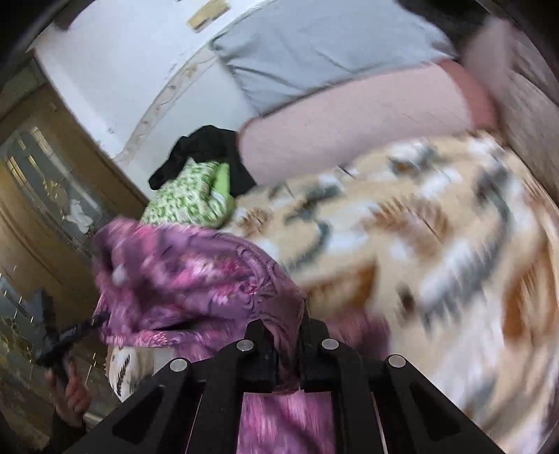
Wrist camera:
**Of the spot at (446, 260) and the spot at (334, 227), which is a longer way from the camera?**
The spot at (334, 227)

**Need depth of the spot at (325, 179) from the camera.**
49.4cm

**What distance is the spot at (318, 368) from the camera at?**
7.0cm

